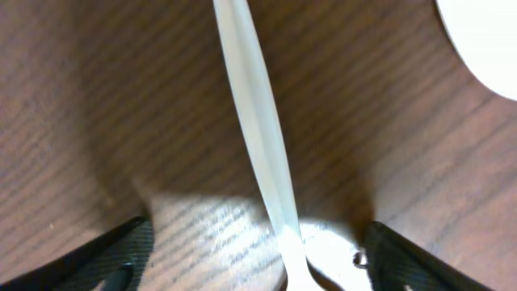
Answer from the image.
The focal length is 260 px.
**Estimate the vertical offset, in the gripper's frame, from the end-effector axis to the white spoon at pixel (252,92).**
2.1 inches up

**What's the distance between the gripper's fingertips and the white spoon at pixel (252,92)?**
2.1 inches

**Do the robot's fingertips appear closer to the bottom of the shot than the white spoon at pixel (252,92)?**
yes

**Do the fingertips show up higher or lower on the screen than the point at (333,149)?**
lower

